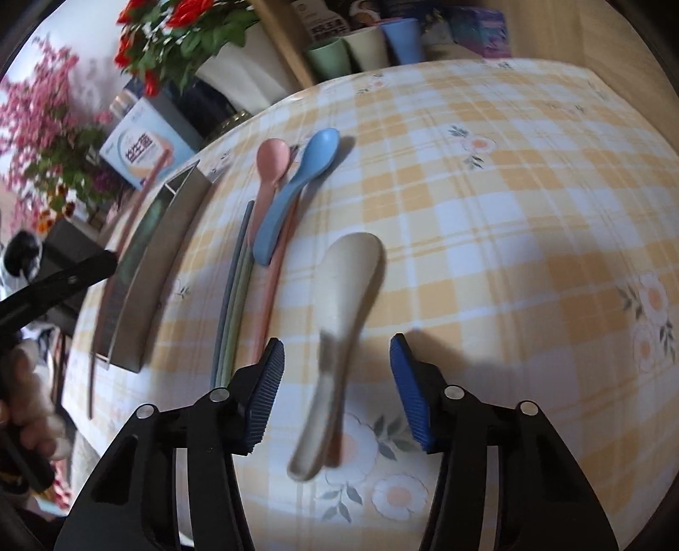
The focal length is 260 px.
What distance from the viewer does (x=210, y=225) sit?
26.6 centimetres

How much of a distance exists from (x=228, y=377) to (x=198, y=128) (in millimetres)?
721

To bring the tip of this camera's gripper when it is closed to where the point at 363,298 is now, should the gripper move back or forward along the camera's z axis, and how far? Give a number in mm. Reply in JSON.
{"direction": "forward", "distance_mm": 19}

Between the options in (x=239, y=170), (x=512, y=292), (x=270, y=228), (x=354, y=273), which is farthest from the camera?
(x=239, y=170)

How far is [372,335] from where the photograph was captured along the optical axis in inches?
5.34

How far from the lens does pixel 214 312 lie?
19.4cm

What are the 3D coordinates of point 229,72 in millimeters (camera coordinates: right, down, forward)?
(-177, -352, 308)

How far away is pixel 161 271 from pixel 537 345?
0.33 meters

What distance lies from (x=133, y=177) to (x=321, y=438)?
33.42 inches

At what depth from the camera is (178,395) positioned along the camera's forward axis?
0.17 metres

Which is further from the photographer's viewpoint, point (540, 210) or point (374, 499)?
point (540, 210)

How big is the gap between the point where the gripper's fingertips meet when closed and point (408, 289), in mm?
51

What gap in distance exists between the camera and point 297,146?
0.903ft

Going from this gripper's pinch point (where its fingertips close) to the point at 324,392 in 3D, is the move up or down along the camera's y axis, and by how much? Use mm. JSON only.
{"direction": "down", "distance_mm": 20}

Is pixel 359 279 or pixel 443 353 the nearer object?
pixel 443 353

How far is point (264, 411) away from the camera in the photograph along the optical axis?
0.09m

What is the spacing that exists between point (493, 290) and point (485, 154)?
11.8 centimetres

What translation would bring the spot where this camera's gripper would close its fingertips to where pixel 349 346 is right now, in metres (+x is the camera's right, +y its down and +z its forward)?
(0.007, -0.002, 0.008)

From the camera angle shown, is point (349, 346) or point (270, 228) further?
point (270, 228)

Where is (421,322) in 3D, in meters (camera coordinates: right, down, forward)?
(0.044, 0.021, 0.127)

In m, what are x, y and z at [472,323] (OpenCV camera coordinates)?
(0.067, 0.021, 0.115)

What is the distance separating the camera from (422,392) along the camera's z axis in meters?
0.08

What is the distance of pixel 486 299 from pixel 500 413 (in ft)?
0.22

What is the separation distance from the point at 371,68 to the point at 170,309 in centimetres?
48.9

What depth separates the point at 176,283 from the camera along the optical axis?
241 millimetres

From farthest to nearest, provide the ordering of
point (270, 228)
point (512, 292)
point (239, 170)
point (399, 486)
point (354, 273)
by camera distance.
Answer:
point (239, 170), point (270, 228), point (354, 273), point (512, 292), point (399, 486)

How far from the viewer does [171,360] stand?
0.19 m
